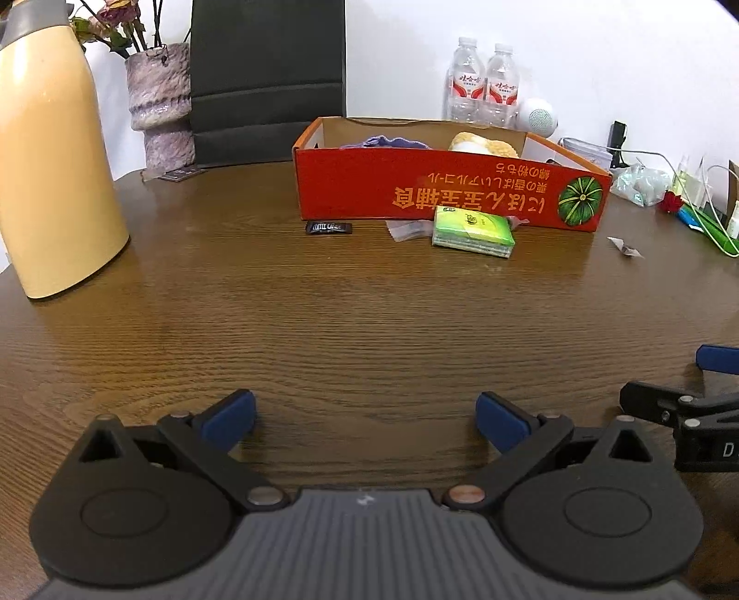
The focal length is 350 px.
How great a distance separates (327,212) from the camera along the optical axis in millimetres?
301

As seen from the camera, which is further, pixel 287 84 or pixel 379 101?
pixel 379 101

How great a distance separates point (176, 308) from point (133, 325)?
0.110 feet

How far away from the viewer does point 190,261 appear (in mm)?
256

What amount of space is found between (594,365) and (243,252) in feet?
0.863

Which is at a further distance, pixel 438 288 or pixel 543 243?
pixel 543 243

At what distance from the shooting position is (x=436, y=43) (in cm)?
46.0

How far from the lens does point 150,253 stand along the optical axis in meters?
0.269

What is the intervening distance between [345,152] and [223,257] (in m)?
0.131

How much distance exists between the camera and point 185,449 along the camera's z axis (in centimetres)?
7.3

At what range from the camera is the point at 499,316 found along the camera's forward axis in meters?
0.205

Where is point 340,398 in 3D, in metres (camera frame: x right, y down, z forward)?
(-0.012, 0.041, 0.158)

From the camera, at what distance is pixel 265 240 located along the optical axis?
0.913 ft

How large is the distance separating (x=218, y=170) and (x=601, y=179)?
1.693 feet

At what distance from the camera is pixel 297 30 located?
1.213ft

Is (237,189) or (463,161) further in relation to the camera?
(237,189)

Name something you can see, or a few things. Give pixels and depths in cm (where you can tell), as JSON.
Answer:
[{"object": "yellow thermos", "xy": [51, 176]}, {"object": "red cardboard box", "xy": [416, 194], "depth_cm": 29.1}, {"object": "purple cloth", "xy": [388, 142]}, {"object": "pale wrapper", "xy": [407, 230], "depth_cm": 28.1}, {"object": "yellow-white plush", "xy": [483, 144], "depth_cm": 39.7}, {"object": "black paper bag", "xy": [268, 79], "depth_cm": 41.4}]

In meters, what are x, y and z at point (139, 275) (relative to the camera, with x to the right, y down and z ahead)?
(-0.188, -0.028, 0.241)
